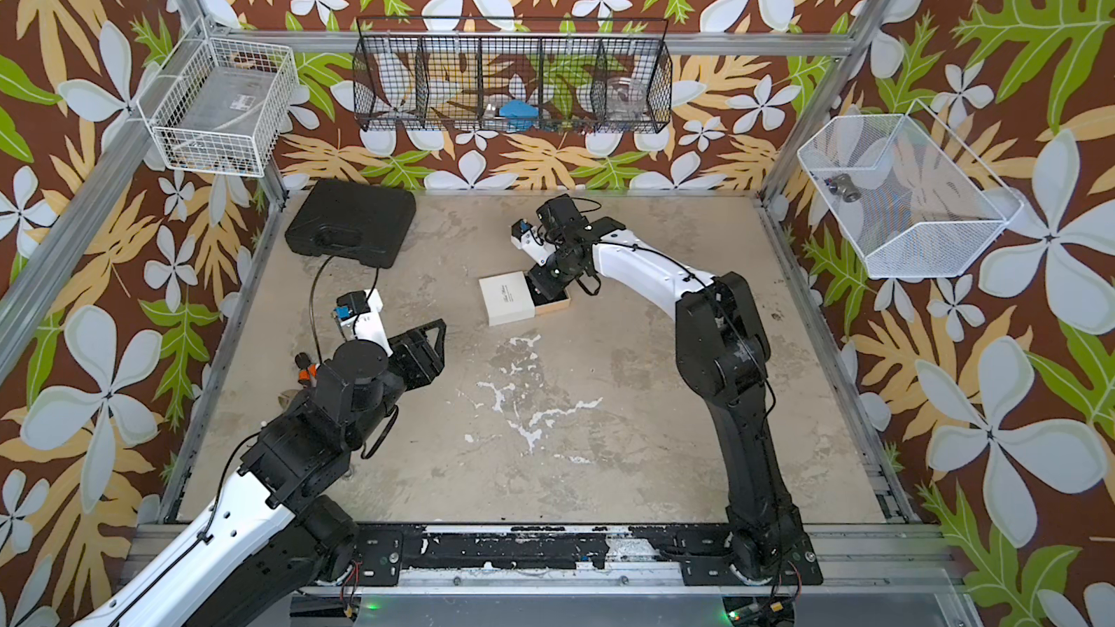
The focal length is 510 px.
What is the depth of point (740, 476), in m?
0.64
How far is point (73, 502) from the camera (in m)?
0.66
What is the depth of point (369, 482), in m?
0.83
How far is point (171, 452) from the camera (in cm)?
87.1
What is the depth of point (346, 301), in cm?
63.3
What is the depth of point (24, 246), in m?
0.59
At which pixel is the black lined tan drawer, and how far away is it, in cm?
(560, 300), 100.8 cm
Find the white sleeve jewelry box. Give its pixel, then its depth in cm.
(507, 297), 100.7 cm
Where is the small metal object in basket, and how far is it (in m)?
(842, 185), 0.873 m
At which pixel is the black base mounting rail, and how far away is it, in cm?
(703, 555), 75.7 cm
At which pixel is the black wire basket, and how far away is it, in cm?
(449, 73), 99.6 cm
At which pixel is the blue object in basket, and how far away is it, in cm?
(519, 114), 95.6 cm
